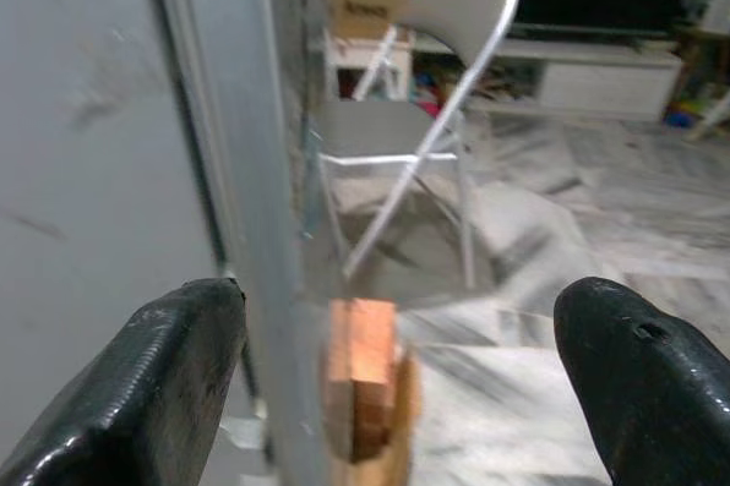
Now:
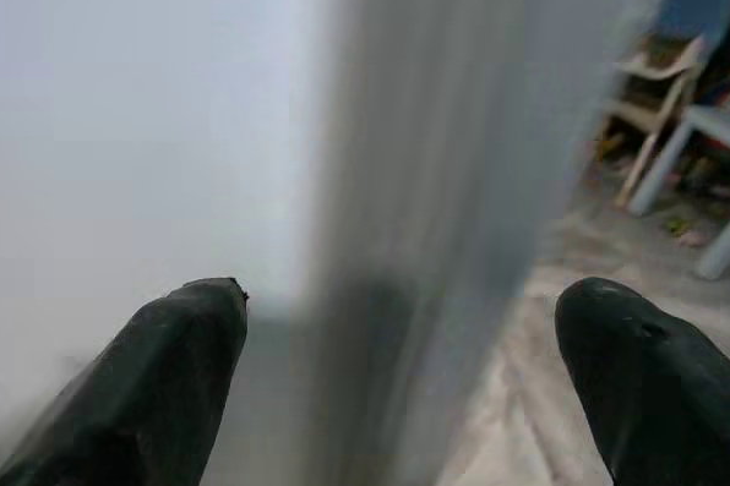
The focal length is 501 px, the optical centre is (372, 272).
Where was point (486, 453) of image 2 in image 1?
hidden
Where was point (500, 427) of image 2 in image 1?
hidden
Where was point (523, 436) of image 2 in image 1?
hidden
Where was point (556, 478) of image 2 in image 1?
hidden
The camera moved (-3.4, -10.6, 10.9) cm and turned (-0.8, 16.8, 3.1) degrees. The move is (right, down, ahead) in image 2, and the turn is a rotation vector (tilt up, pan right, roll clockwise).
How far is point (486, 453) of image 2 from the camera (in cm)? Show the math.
In image 1: hidden, so can't triangulate
Depth by eye: about 95.0 cm
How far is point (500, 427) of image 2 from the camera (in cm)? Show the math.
In image 1: hidden, so can't triangulate
Depth by eye: about 99.5 cm
